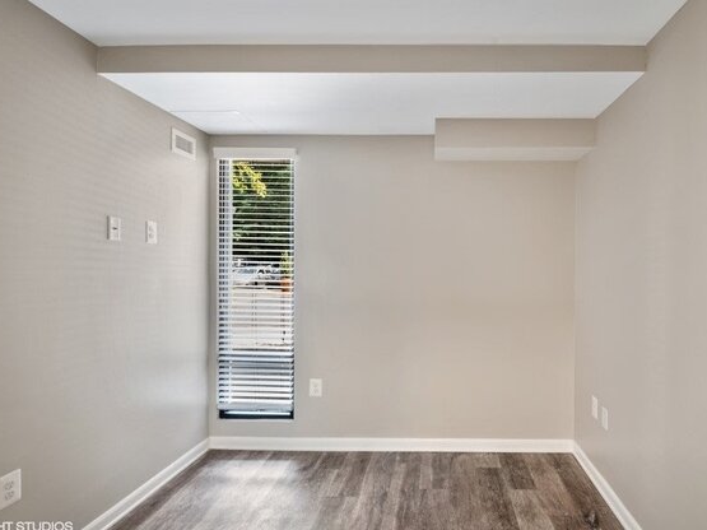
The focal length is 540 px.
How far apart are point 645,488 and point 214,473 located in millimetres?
2496

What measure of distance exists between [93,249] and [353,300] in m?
1.82

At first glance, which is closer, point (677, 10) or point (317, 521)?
point (677, 10)

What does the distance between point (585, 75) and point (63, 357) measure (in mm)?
2720

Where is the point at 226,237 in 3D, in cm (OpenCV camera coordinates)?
(-93, -20, 400)

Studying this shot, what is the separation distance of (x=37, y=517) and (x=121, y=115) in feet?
6.29

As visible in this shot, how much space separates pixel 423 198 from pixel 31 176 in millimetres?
2448

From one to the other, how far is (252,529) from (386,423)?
139cm

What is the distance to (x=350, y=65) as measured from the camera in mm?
2567

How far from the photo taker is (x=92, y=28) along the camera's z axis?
2462mm

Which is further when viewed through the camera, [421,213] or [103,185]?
[421,213]

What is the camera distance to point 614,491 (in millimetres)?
2908

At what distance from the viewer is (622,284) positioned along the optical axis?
2816mm

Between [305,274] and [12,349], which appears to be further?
[305,274]

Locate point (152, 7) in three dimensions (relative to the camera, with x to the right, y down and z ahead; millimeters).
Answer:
(-818, -1052, 2242)

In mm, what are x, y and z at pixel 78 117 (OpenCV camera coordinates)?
(-1256, -673, 2531)

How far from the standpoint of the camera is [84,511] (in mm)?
2591

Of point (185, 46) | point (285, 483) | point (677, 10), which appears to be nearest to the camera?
point (677, 10)

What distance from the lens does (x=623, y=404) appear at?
9.14 ft

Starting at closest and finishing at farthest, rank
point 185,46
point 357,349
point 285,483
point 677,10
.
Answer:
point 677,10 < point 185,46 < point 285,483 < point 357,349

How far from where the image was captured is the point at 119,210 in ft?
9.36

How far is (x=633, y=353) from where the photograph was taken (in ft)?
8.65

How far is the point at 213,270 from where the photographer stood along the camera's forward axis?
4000 millimetres
